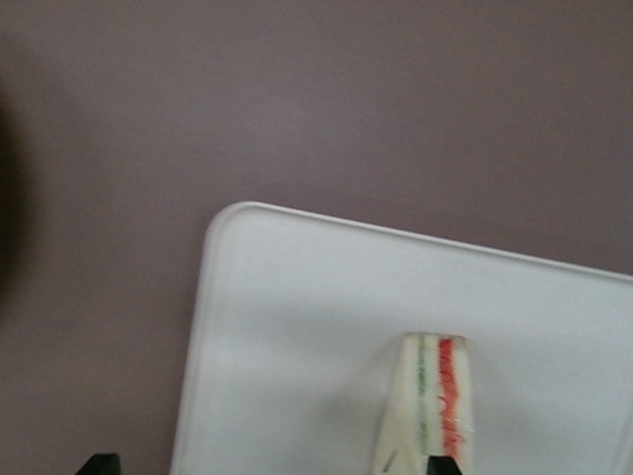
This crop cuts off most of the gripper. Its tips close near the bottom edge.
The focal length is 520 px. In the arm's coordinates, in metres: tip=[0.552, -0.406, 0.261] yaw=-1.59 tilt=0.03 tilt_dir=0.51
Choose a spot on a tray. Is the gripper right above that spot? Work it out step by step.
Tray: at (288, 315)
Where the gripper would land: (304, 316)
Offset right in the picture ~ -0.012 m
Offset up in the picture ~ 0.001 m
Picture right, in the arm's axes = (cos(yaw), sin(yaw)) = (cos(-1.59), sin(-1.59)) = (-0.019, -1.000)
Picture up, in the arm's axes = (-sin(yaw), cos(yaw)) = (1.000, -0.019)
Move = offset right * picture right + offset up * picture up = -0.012 * (-0.019, -1.000) + 0.001 * (1.000, -0.019) = (0.001, 0.012) m
Target = tip + move = (0.552, -0.406) + (0.001, 0.012) = (0.553, -0.394) m
Distance to move = sqrt(0.001**2 + 0.012**2) = 0.012 m
Lined up (within 0.02 m)? 0.012 < 0.02, so yes
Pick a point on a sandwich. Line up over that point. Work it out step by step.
Sandwich: at (426, 418)
Where the gripper would land: (304, 316)
Offset right in the picture ~ 0.088 m
Offset up in the picture ~ -0.067 m
Picture right, in the arm's axes = (cos(yaw), sin(yaw)) = (cos(-1.59), sin(-1.59)) = (-0.019, -1.000)
Picture up, in the arm's axes = (-sin(yaw), cos(yaw)) = (1.000, -0.019)
Move = offset right * picture right + offset up * picture up = 0.088 * (-0.019, -1.000) + (-0.067) * (1.000, -0.019) = (-0.069, -0.087) m
Target = tip + move = (0.552, -0.406) + (-0.069, -0.087) = (0.483, -0.493) m
Distance to move = sqrt((-0.069)**2 + (-0.087)**2) = 0.111 m
Lined up already (within 0.02 m)? 0.111 >= 0.02, so no
